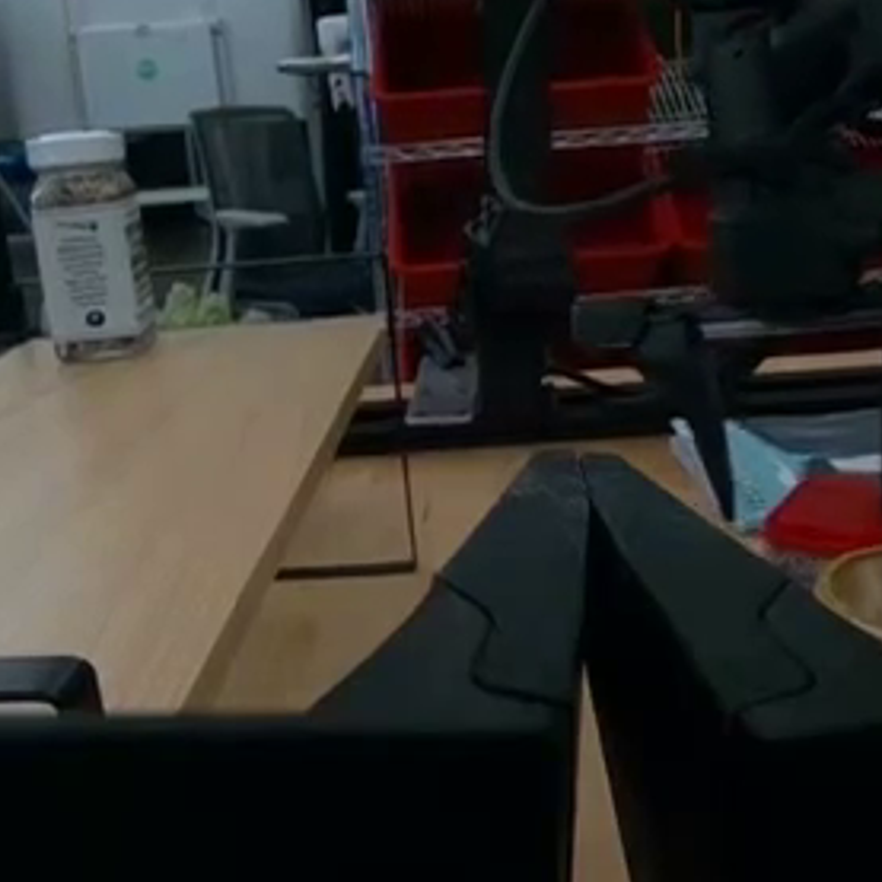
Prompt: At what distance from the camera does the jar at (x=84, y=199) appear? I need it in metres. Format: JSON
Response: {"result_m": 0.474}

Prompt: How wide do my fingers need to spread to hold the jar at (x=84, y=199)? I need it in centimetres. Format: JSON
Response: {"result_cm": 4.5}

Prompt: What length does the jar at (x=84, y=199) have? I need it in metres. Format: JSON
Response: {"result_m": 0.107}

